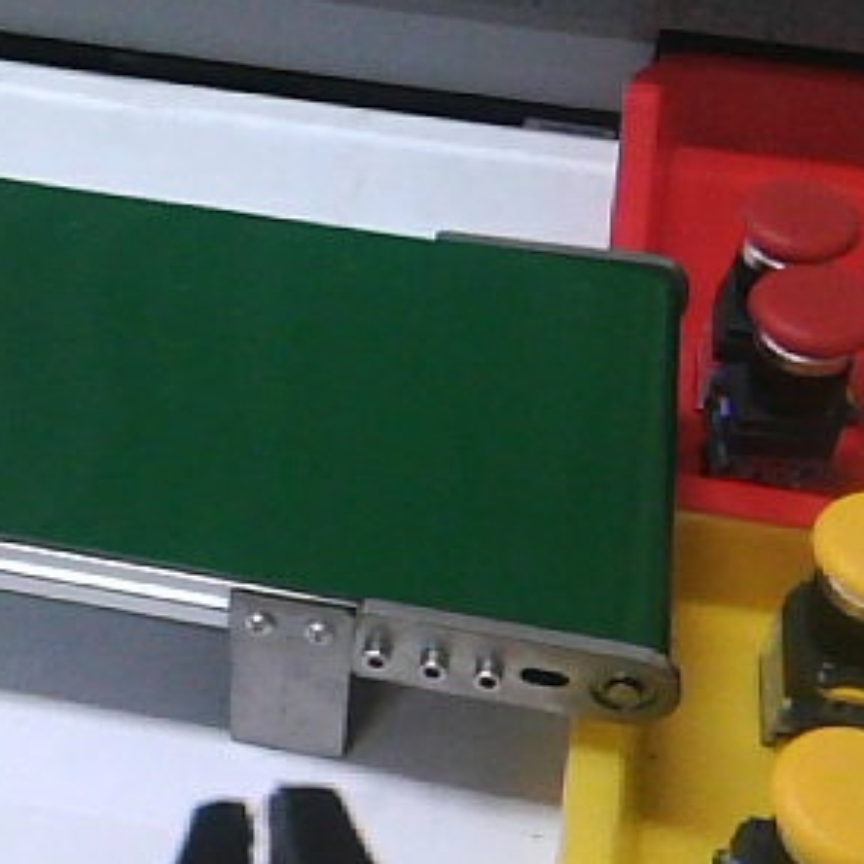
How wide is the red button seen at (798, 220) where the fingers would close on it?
3.4 cm
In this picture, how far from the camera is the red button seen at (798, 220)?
44.9 cm
